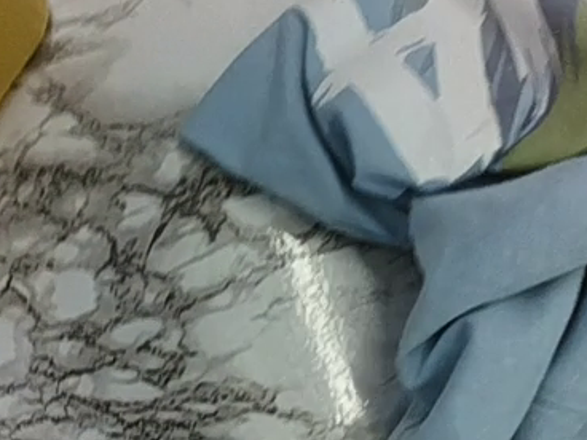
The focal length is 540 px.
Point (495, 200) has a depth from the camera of 14.0 centimetres.
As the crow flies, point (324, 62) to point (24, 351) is 16.4 centimetres.
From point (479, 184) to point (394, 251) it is 5.7 centimetres.
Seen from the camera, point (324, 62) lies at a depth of 19.4 centimetres.
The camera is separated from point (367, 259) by 21.3 centimetres.
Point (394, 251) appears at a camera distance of 21.5 centimetres.
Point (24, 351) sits 19.6 centimetres from the camera.
